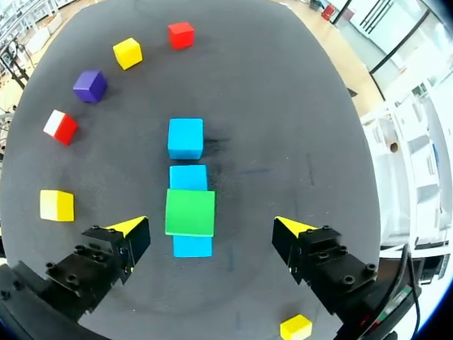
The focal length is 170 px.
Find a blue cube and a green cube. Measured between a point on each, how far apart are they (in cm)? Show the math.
Blue cube: at (185, 132), depth: about 14.7 cm
Green cube: at (189, 209), depth: about 10.1 cm
Gap across the image: about 5.5 cm
Depth gap = 14.7 - 10.1 = 4.6 cm
Straight-line distance = sqrt(gap across the image^2 + depth gap^2) = sqrt(5.5^2 + 4.6^2) = 7.2 cm
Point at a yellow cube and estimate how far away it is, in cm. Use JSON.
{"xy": [128, 50], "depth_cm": 16.9}
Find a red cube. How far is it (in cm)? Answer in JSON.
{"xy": [180, 31], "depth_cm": 19.0}
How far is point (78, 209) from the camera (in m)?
0.134
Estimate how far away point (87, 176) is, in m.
0.146
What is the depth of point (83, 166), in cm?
14.8
